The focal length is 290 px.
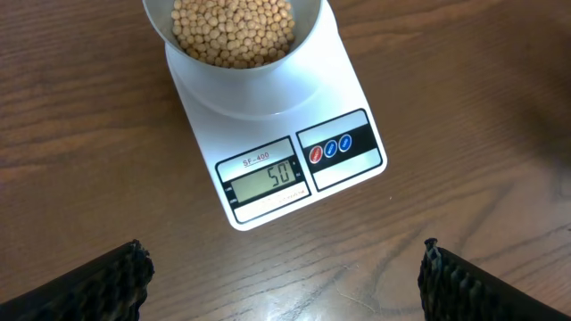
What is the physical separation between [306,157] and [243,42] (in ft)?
0.346

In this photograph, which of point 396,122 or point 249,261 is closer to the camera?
point 249,261

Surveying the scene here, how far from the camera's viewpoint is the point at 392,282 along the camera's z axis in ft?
0.889

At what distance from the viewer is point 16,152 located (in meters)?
0.237

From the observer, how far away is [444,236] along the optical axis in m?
0.283

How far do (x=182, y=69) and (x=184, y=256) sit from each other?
155 millimetres

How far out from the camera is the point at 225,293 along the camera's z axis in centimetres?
24.9

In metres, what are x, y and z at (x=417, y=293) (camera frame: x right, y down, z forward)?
(0.123, 0.127, 0.274)

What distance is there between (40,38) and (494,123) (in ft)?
1.455

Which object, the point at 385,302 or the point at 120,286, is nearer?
the point at 120,286

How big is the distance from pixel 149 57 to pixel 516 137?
1.243 feet

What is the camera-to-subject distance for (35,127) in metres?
0.241

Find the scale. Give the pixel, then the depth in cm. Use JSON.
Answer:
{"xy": [351, 85], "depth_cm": 26.1}

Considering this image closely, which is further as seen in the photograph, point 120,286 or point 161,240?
point 161,240

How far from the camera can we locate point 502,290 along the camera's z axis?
0.067 meters

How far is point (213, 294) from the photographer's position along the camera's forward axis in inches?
9.75

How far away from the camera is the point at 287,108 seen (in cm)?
23.5

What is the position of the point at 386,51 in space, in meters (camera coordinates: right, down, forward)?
(0.101, -0.112, 0.295)
